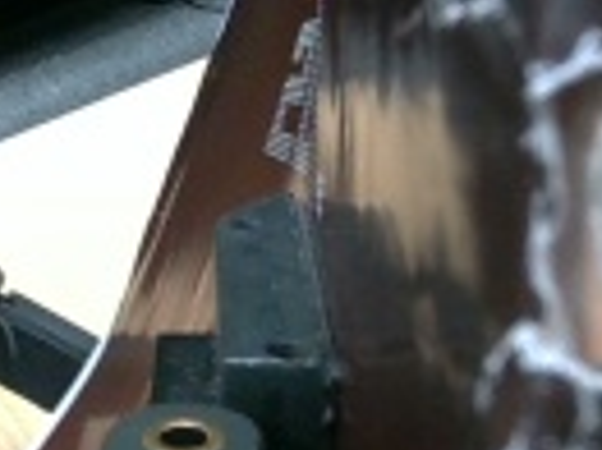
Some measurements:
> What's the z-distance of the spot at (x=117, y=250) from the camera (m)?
around 0.37 meters
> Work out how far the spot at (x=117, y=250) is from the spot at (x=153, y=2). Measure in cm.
around 144 centimeters
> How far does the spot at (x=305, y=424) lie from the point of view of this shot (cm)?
around 8 centimeters
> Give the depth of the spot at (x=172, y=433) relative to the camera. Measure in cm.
around 7 centimeters
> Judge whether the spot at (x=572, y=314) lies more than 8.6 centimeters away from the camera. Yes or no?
no
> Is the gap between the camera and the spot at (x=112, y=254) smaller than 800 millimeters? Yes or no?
yes
